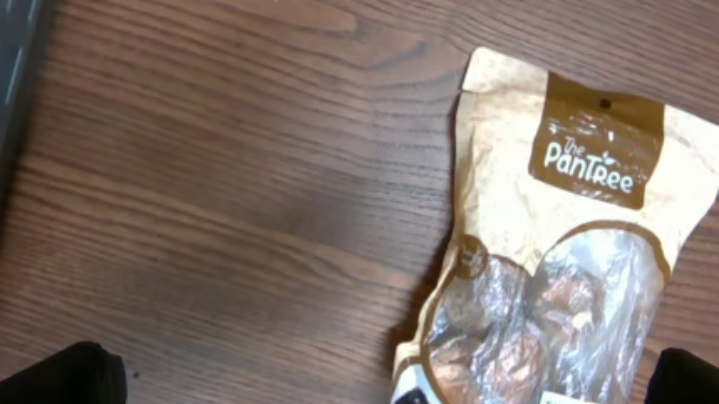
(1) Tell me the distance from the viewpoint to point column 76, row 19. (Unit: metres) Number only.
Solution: 0.280
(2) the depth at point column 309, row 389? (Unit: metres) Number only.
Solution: 0.307
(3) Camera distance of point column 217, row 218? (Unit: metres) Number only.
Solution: 0.294
